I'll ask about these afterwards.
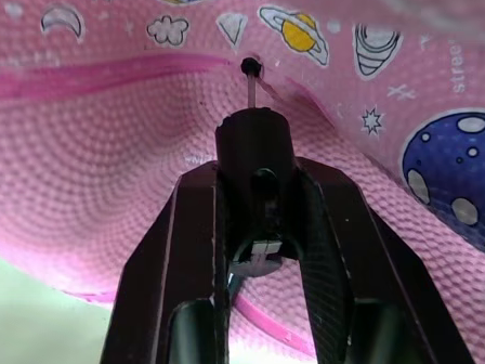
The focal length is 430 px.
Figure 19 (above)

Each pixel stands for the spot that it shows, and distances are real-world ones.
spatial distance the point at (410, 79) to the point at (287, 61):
0.033 metres
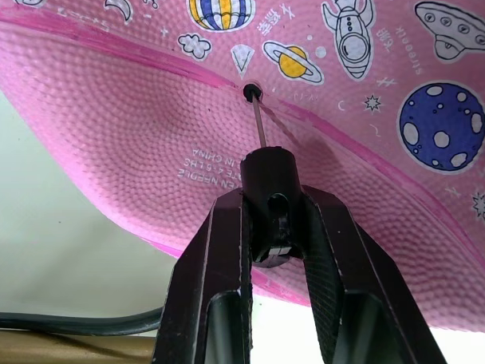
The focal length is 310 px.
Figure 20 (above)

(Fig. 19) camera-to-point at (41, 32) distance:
0.068 metres
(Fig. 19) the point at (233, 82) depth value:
0.105 metres
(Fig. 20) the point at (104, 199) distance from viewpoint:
0.096 metres
